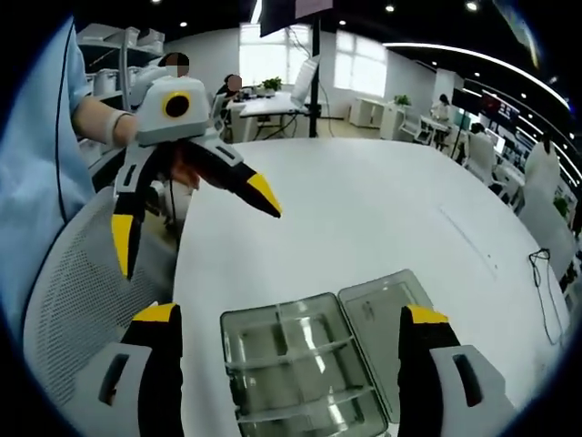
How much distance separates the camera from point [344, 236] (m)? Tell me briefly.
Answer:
Point [344, 236] is at a depth of 0.311 m.
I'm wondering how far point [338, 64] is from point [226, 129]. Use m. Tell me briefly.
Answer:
The distance from point [226, 129] to point [338, 64] is 3.368 m.
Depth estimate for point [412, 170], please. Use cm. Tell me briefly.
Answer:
Point [412, 170] is at a depth of 54.3 cm.
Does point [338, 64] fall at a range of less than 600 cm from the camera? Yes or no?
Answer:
yes
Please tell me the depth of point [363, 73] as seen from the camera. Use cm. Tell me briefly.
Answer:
Point [363, 73] sits 350.6 cm from the camera.
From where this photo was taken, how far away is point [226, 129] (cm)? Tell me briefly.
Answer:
Relative to the camera, point [226, 129] sits at a depth of 250.5 cm.
